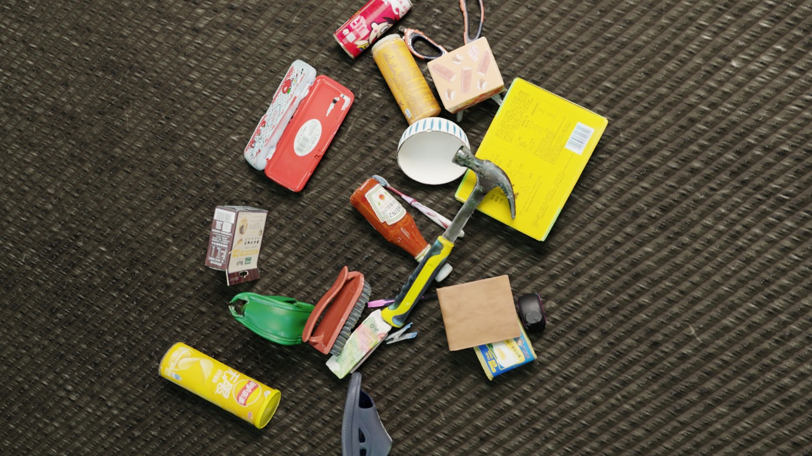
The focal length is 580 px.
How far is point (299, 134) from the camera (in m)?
0.96
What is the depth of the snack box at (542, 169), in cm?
91.4
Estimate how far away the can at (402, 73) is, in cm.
95.7
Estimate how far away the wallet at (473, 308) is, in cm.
90.9
